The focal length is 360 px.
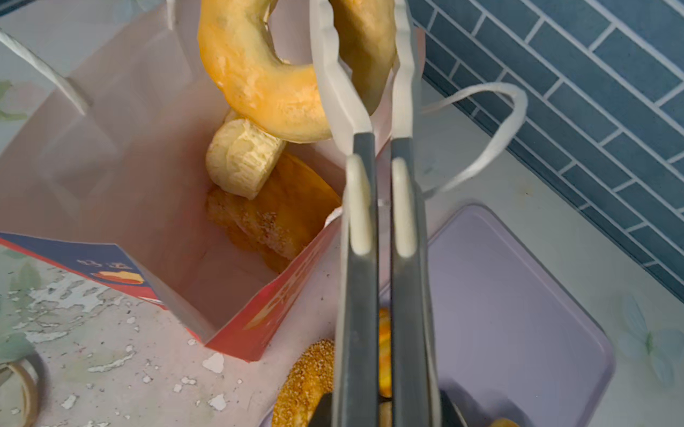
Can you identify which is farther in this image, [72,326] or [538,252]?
[538,252]

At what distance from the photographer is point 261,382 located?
0.40m

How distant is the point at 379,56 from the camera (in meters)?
0.15

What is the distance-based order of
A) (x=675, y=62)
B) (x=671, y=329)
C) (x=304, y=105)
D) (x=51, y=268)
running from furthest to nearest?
(x=671, y=329) > (x=51, y=268) > (x=675, y=62) > (x=304, y=105)

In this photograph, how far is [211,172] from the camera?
0.957 ft

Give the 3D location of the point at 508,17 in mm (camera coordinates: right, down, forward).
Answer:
(206, -225, 421)

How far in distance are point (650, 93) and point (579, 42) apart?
9.3 cm

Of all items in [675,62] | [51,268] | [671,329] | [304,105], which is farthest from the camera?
[671,329]

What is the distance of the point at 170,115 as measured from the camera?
0.832 ft

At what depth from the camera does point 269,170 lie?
30.0 cm

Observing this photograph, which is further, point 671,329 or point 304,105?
point 671,329

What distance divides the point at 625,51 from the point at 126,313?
58.9cm

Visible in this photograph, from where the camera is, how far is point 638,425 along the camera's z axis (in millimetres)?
424

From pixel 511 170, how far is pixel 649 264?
0.25 meters

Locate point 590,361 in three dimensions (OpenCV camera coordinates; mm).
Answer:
(322, 179, 441)

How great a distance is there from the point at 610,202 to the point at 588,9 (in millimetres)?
261

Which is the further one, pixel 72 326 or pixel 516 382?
pixel 516 382

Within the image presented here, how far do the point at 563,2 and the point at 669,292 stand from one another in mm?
443

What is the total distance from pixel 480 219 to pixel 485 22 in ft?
0.80

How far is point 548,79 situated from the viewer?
0.44m

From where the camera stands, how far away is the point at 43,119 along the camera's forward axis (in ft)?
0.61

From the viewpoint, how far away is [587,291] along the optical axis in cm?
47.5

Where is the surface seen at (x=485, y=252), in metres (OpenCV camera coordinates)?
(0.196, 0.049, 0.474)
